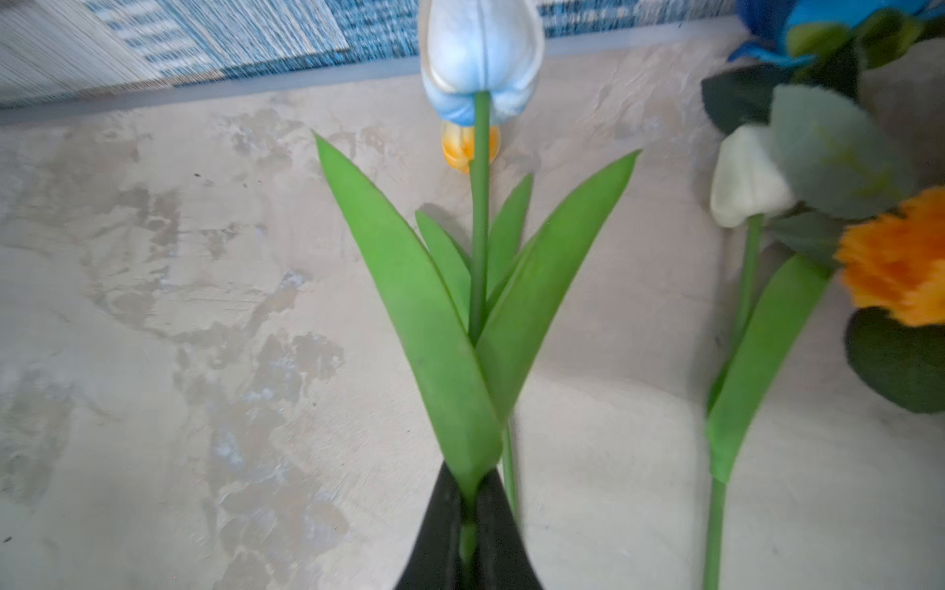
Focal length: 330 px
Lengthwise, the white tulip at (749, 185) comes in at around 4 centimetres.
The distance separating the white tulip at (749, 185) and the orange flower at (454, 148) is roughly 13 centimetres.
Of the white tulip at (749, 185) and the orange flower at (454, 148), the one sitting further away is the orange flower.
